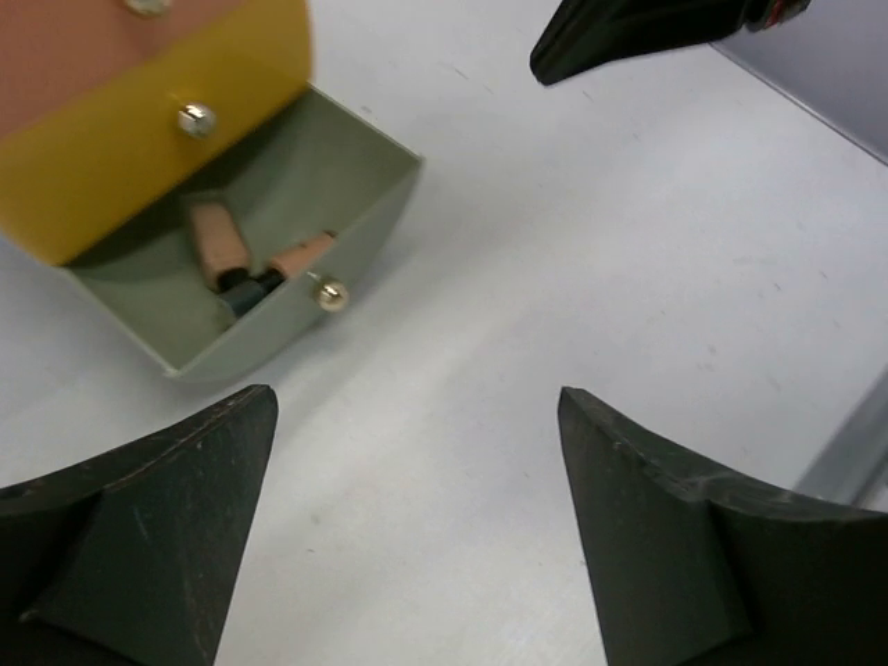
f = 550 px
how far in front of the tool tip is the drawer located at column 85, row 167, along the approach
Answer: About 16.5 cm
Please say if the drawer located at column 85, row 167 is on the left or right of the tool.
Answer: Left
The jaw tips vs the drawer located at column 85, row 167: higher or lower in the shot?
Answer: Lower
